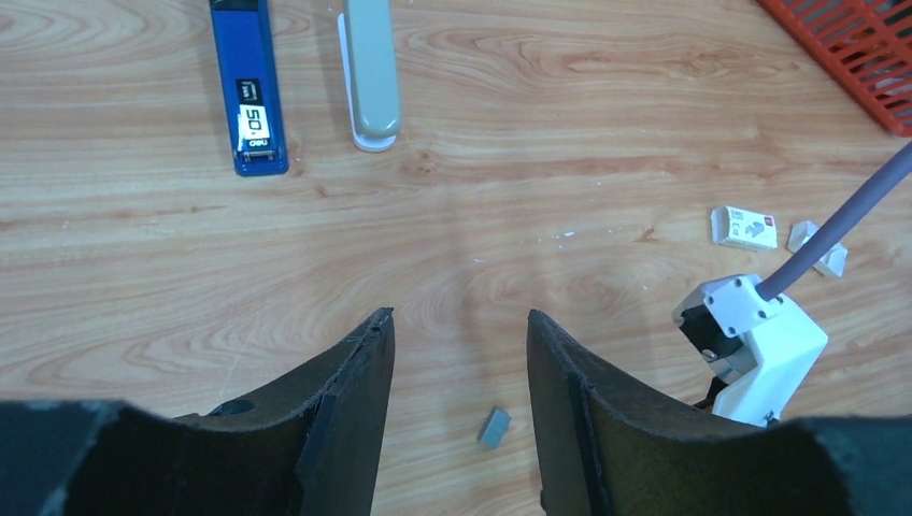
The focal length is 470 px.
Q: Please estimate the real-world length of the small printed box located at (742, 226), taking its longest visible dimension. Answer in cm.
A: 5.9 cm.
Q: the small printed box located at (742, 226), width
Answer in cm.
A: 3.3 cm.
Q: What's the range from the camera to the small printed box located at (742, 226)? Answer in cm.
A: 39.8 cm.
